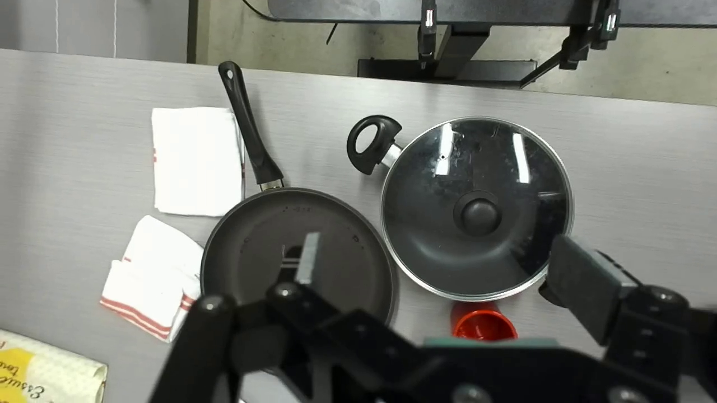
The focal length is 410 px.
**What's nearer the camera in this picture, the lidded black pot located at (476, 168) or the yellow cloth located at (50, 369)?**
the lidded black pot

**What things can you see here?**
Frying pan, lidded pot, folded cloths, red object, black gripper

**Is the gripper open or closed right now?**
Open

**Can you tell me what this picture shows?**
A black robot gripper is above a grey table with a frying pan, a lidded pot, folded cloths and a red object on it.

